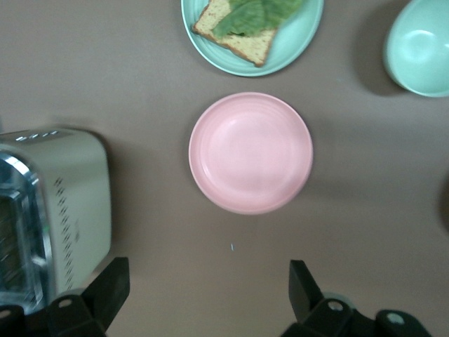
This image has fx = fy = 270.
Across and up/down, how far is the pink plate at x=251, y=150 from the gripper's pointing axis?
right by 5.1 cm / up by 7.1 cm
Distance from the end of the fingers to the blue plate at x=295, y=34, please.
37.1 cm
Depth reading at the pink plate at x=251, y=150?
45.8 cm
